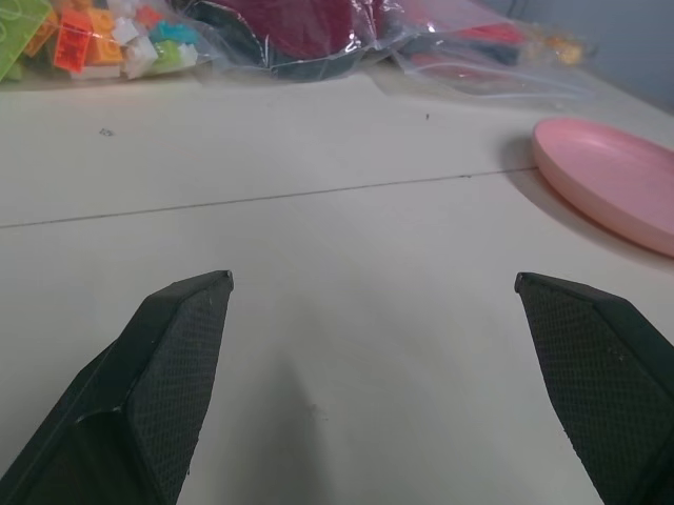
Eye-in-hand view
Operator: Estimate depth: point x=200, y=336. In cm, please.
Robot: 8.1 centimetres
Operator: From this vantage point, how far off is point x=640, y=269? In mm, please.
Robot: 258 millimetres
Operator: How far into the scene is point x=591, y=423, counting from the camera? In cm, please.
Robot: 7.3 centimetres
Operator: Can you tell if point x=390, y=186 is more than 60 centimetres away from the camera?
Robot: no
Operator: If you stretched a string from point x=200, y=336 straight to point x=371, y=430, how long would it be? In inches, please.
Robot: 3.2 inches
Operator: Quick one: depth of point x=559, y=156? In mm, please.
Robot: 353 millimetres
